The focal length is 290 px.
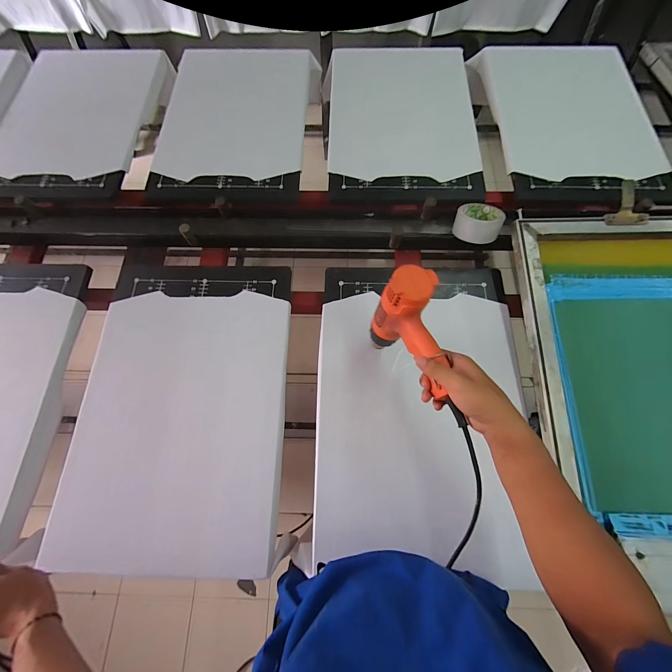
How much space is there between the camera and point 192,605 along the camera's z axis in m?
1.263

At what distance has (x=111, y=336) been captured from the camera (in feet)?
2.077

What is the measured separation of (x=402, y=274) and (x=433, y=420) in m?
0.313

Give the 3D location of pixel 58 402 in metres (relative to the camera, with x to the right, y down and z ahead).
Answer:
(-0.608, 0.145, 0.643)

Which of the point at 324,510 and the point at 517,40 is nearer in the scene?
the point at 324,510

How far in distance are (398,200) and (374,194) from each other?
0.065 m

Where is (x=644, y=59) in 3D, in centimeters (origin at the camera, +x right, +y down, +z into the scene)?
(96.5, -86.2, 91.4)

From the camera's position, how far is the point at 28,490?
0.592m

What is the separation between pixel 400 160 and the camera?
781mm

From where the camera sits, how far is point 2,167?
857mm

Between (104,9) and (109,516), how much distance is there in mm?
1940

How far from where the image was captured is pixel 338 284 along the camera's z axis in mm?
671

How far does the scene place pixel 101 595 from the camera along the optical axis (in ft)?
4.123

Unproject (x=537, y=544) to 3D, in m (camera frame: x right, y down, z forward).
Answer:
(0.234, 0.242, 0.340)

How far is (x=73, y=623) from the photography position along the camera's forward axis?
46.18 inches

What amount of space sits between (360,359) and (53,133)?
116.7 centimetres

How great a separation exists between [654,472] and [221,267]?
107.2 cm

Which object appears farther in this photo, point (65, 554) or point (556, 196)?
point (556, 196)

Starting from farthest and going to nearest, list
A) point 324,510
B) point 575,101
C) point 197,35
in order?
point 197,35 > point 575,101 > point 324,510

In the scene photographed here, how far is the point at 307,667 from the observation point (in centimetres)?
25.4

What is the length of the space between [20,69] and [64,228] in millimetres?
782

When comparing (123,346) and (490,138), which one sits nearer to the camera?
(123,346)

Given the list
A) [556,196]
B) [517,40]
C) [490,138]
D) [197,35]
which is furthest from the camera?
[517,40]
